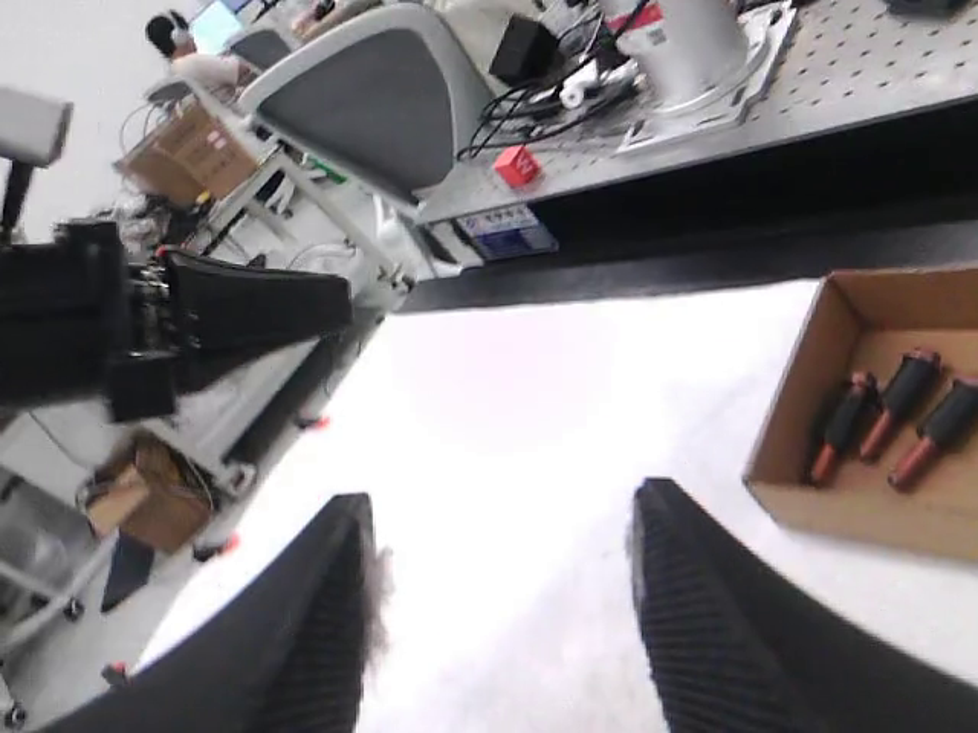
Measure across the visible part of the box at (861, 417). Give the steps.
Real size ≈ 15.4 cm
Edge pixels: (861, 271), (861, 542)
Size in pixels = 542 - 271 = 271 px
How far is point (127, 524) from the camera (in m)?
2.263
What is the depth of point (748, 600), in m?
0.085
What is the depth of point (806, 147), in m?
0.541
